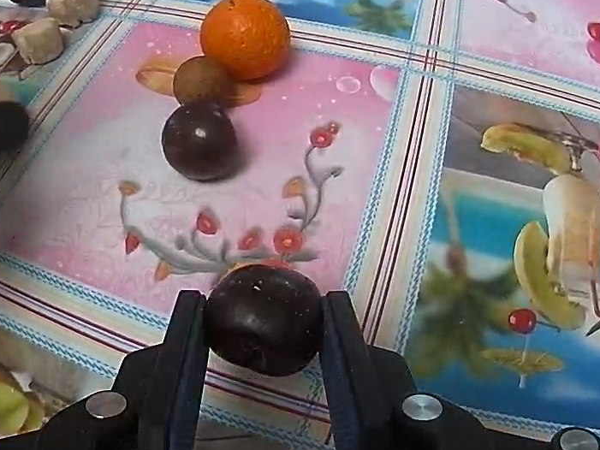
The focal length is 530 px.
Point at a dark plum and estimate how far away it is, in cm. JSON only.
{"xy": [264, 320], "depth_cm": 11.0}
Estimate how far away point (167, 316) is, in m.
0.150
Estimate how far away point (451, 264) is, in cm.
15.5
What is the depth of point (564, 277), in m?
0.147
